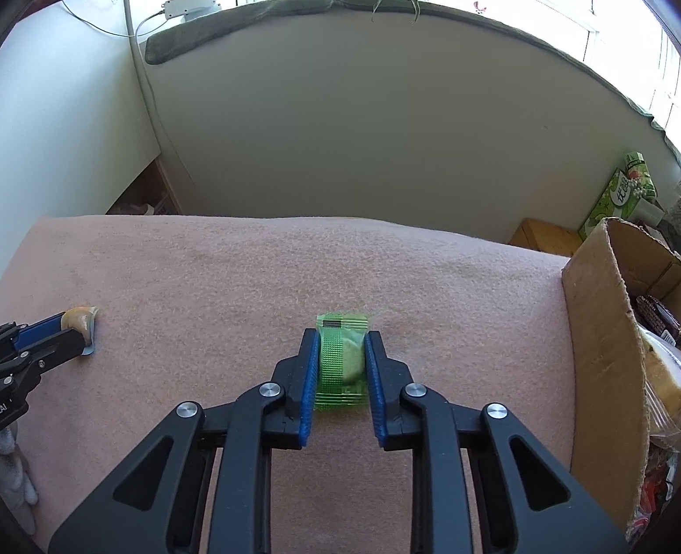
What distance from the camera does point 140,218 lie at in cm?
19.4

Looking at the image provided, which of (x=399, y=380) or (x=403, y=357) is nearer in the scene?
(x=399, y=380)

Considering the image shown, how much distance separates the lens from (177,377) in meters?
0.118

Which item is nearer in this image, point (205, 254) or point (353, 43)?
point (205, 254)

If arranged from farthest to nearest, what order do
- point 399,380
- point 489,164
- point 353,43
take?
point 489,164 > point 353,43 > point 399,380

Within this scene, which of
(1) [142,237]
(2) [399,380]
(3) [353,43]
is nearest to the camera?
(2) [399,380]

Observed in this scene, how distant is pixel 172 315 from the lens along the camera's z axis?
0.139 meters

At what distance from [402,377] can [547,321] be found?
120 millimetres

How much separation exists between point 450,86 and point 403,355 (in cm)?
47.9

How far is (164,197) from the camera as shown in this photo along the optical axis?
2.097 ft

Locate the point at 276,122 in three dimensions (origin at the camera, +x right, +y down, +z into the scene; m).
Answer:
(-0.128, -0.309, 0.468)

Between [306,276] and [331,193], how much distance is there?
19.19 inches

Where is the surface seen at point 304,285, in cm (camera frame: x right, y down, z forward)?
(-2.0, 0.5, 15.2)

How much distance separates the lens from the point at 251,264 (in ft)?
0.529

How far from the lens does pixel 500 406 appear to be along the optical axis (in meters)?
0.067

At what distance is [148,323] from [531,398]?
22.6 centimetres

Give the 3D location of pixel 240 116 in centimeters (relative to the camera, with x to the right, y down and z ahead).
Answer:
(-20.5, -32.7, 45.9)

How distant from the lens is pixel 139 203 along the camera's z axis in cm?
58.6

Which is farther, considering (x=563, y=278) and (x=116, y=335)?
(x=563, y=278)

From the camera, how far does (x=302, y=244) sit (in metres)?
0.170

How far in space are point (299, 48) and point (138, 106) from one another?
41.4 cm

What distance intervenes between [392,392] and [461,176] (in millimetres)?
564

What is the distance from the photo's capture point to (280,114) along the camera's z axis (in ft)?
1.490
